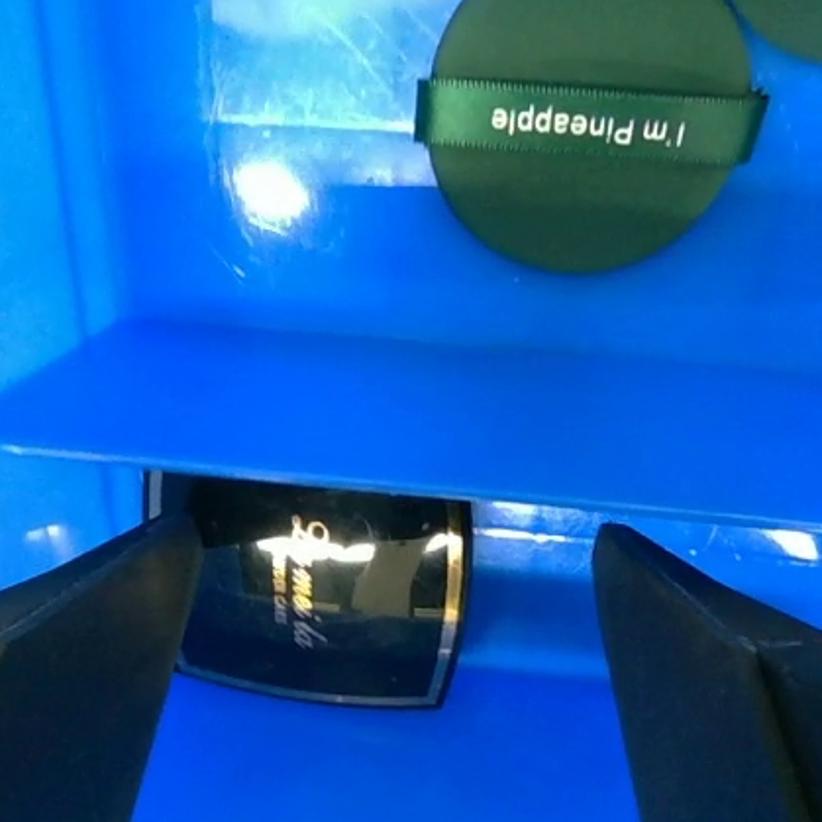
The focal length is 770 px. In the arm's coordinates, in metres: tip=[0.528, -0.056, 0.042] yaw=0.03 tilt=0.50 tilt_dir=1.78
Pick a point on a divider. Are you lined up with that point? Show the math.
Divider: at (481, 412)
Where the gripper would land: (393, 525)
Offset right in the picture ≈ 0.018 m
Offset up in the picture ≈ 0.028 m
Picture right, in the arm's axes = (cos(yaw), sin(yaw)) = (cos(0.03), sin(0.03)) = (1.000, 0.030)
Picture up, in the arm's axes = (-sin(yaw), cos(yaw)) = (-0.030, 1.000)
Move = offset right · picture right + offset up · picture up = 0.018 · (1.000, 0.030) + 0.028 · (-0.030, 1.000) = (0.017, 0.029) m
New position = tip + move = (0.528, -0.056) + (0.017, 0.029) = (0.545, -0.027) m
Length of the move = √(0.017² + 0.029²) = 0.034 m
Lined up (within 0.02 m)? 0.034 ≥ 0.02, so no
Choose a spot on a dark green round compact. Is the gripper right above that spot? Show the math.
Dark green round compact: at (589, 118)
Where the gripper would land: (393, 525)
Offset right in the picture ≈ 0.033 m
Offset up in the picture ≈ 0.075 m
Picture right, in the arm's axes = (cos(yaw), sin(yaw)) = (cos(0.03), sin(0.03)) = (1.000, 0.030)
Picture up, in the arm's axes = (-sin(yaw), cos(yaw)) = (-0.030, 1.000)
Move = offset right · picture right + offset up · picture up = 0.033 · (1.000, 0.030) + 0.075 · (-0.030, 1.000) = (0.031, 0.076) m
New position = tip + move = (0.528, -0.056) + (0.031, 0.076) = (0.559, 0.020) m
Length of the move = √(0.031² + 0.076²) = 0.082 m
Lined up (within 0.02 m)? 0.082 ≥ 0.02, so no
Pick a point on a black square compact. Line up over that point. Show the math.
Black square compact: at (314, 595)
Where the gripper would land: (393, 525)
Offset right in the picture ≈ -0.017 m
Offset up in the picture ≈ -0.018 m
Picture right, in the arm's axes = (cos(yaw), sin(yaw)) = (cos(0.03), sin(0.03)) = (1.000, 0.030)
Picture up, in the arm's axes = (-sin(yaw), cos(yaw)) = (-0.030, 1.000)
Move = offset right · picture right + offset up · picture up = -0.017 · (1.000, 0.030) + (-0.018) · (-0.030, 1.000) = (-0.016, -0.019) m
New position = tip + move = (0.528, -0.056) + (-0.016, -0.019) = (0.512, -0.075) m
Length of the move = √((-0.016)² + (-0.019)²) = 0.025 m
Lined up before moving (within 0.02 m)? 0.025 ≥ 0.02, so no
